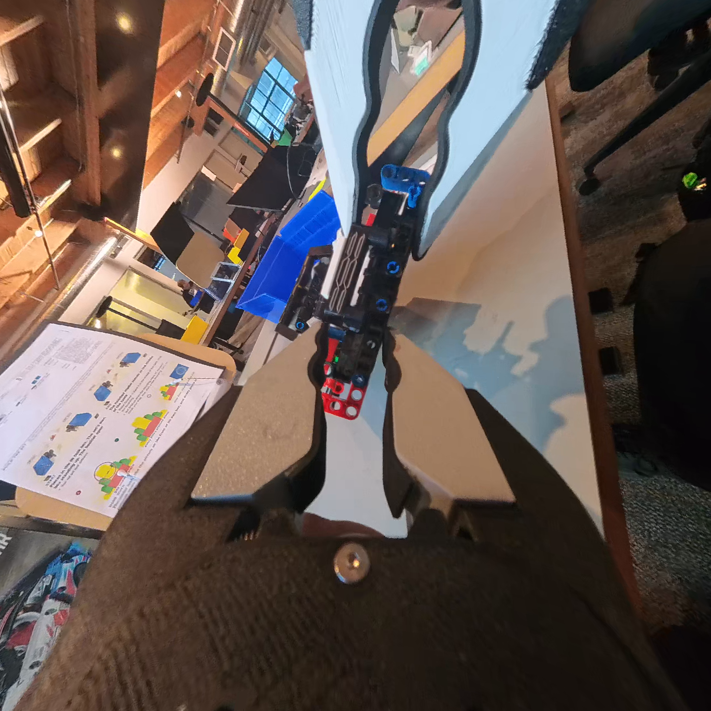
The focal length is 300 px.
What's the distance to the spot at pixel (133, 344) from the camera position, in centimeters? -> 60.3 cm.
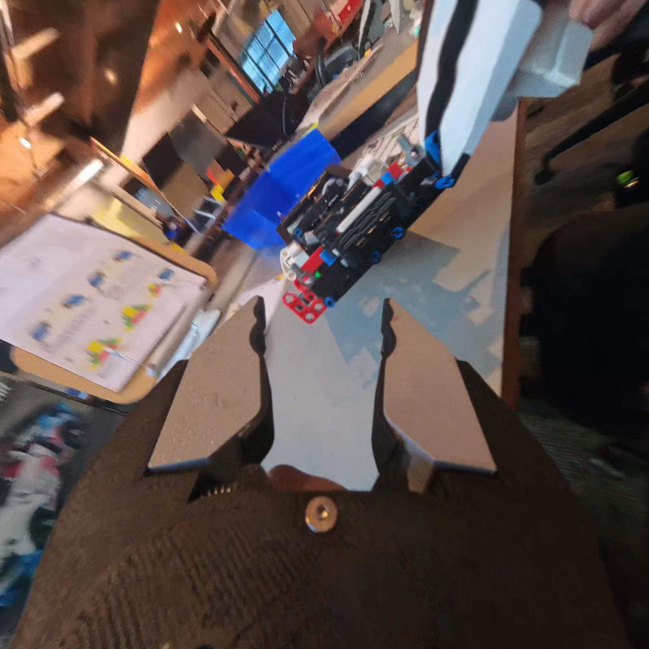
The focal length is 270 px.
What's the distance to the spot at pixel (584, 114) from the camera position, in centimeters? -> 109.0 cm.
